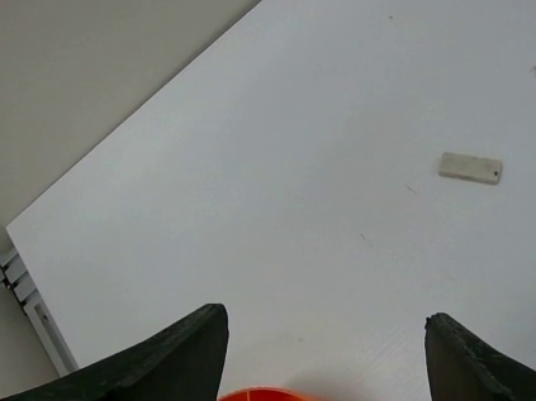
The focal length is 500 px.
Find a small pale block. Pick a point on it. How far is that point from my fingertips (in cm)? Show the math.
Where the fingertips would meet: pixel (323, 321), depth ≈ 14.9 cm
Small pale block: pixel (479, 170), depth ≈ 44.9 cm
Ahead = object depth - fingertip depth = 44.9 - 14.9 = 30.0 cm
Right of the fingertips ≈ 12.9 cm
Down from the fingertips ≈ -10.4 cm
Total distance = sqrt(ahead^2 + right^2 + down^2) = sqrt(30.0^2 + 12.9^2 + (-10.4)^2) = 34.3 cm
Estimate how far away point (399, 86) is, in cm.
50.8
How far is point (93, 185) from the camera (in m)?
0.572
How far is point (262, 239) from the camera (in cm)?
49.6
